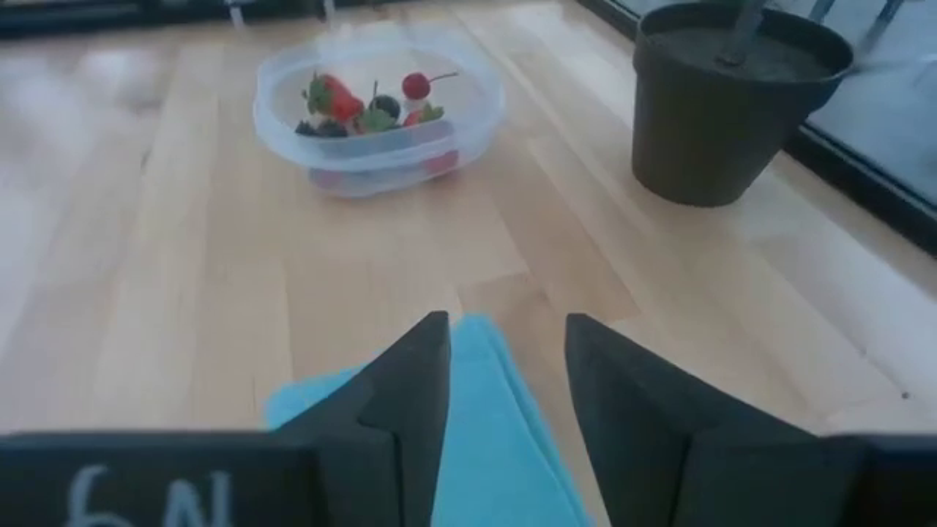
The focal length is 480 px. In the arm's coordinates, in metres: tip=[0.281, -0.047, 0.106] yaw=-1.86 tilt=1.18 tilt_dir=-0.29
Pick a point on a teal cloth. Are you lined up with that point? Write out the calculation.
Teal cloth: at (505, 488)
Spot straight below the gripper: (501, 502)
Error right in the picture ≈ 0.002 m
Error up in the picture ≈ 0.005 m
Picture right, in the arm's axes = (cos(yaw), sin(yaw)) = (cos(-1.86), sin(-1.86)) = (-0.285, -0.958)
Picture up, in the arm's axes = (-sin(yaw), cos(yaw)) = (0.958, -0.285)
Move = error right × picture right + error up × picture up = 0.002 × (-0.285, -0.958) + 0.005 × (0.958, -0.285) = (0.004, -0.003) m
Target = tip + move = (0.281, -0.047) + (0.004, -0.003) = (0.285, -0.050) m
Distance to move = √(0.004² + (-0.003)²) = 0.005 m
Lined up (within 0.02 m)? 0.005 < 0.02, so yes
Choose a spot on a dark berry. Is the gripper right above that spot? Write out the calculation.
Dark berry: at (385, 103)
Spot straight below the gripper: (501, 502)
Error right in the picture ≈ -0.078 m
Error up in the picture ≈ 0.288 m
Picture right, in the arm's axes = (cos(yaw), sin(yaw)) = (cos(-1.86), sin(-1.86)) = (-0.285, -0.958)
Picture up, in the arm's axes = (-sin(yaw), cos(yaw)) = (0.958, -0.285)
Move = error right × picture right + error up × picture up = -0.078 × (-0.285, -0.958) + 0.288 × (0.958, -0.285) = (0.298, -0.007) m
Target = tip + move = (0.281, -0.047) + (0.298, -0.007) = (0.579, -0.054) m
Distance to move = √(0.298² + (-0.007)²) = 0.298 m
Lined up (within 0.02 m)? 0.298 ≥ 0.02, so no
